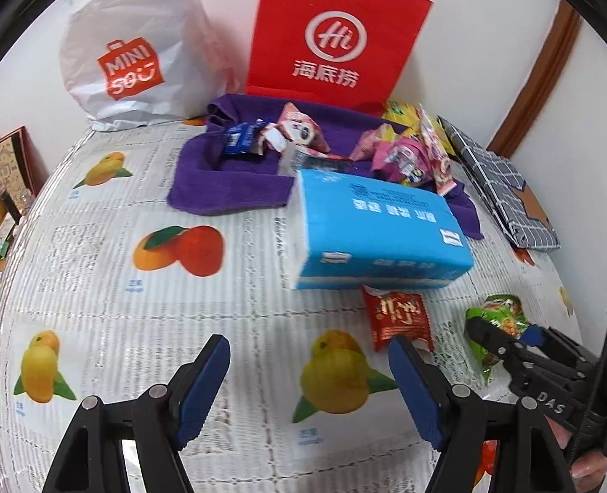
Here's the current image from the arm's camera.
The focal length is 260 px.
the spot at pixel column 406, row 451 z distance from camera:
0.13 meters.
estimated depth of the spot at pixel column 265, row 397:
0.15 meters.
true distance the spot at pixel column 168, row 72 to the spot at pixel column 406, row 451:
0.47 meters.
point-to-point distance the spot at pixel column 265, row 397–the spot at pixel column 320, row 216:
0.13 meters.
the spot at pixel column 320, row 216 vs the spot at pixel column 168, row 72 farther:
The spot at pixel column 168, row 72.
viewer distance to the spot at pixel column 465, row 357:
0.19 meters.
the spot at pixel column 203, row 229 camera range:
0.22 meters.
the spot at pixel column 208, row 271 distance from viewpoint:
0.20 meters.
